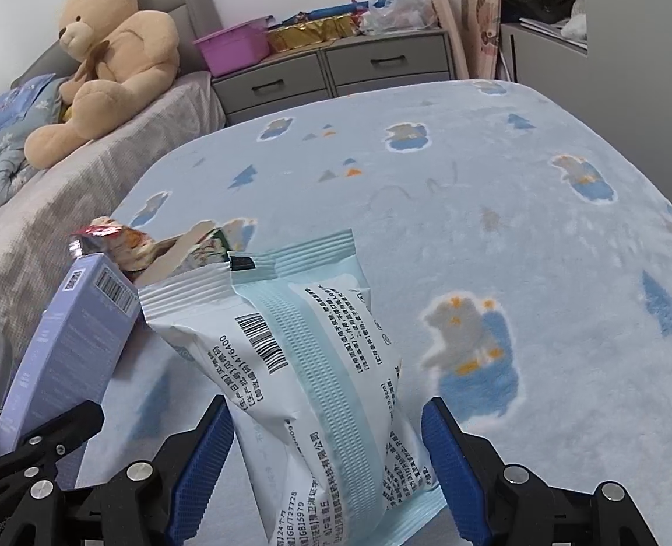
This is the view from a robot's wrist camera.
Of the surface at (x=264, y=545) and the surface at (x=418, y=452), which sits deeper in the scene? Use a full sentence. Out of the surface at (x=264, y=545) and the surface at (x=418, y=452), the one further from the camera is the surface at (x=264, y=545).
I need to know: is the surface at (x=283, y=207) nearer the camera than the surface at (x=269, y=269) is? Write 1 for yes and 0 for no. 0
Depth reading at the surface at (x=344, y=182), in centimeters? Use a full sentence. The camera sees the surface at (x=344, y=182) at a depth of 34.5 centimetres.
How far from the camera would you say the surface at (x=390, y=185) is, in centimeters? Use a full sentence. From the viewpoint of this photo, the surface at (x=390, y=185) is 32.3 centimetres away.
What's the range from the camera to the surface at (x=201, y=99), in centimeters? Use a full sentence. In this image, the depth of the surface at (x=201, y=99) is roughly 118.7 centimetres.
